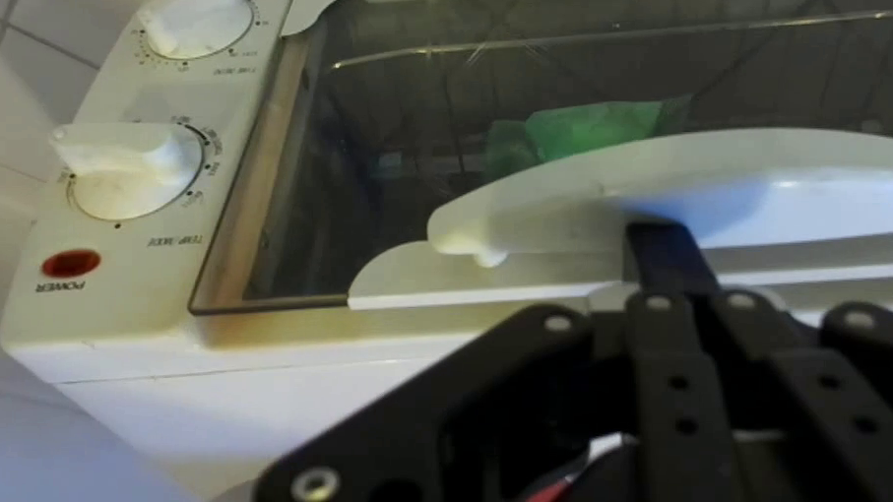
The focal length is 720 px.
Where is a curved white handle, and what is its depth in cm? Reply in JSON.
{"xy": [759, 187], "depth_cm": 15.5}
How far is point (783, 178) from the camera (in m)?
0.15
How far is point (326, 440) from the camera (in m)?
0.09
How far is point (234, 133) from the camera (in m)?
0.24
